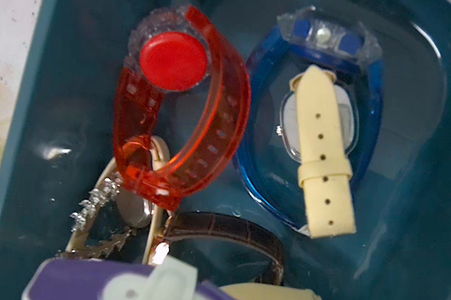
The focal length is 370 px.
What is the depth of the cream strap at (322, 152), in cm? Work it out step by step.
True span ≈ 5.5 cm
Edges: (313, 66), (332, 236)
Span in the image = √((332 − 313)² + (236 − 66)²) = 171 px
Depth = focal length × true span ÷ span in the image = 370 × 5.5 ÷ 171 = 11.9 cm
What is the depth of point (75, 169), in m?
0.174
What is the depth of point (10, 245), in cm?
15.8
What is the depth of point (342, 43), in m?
0.133
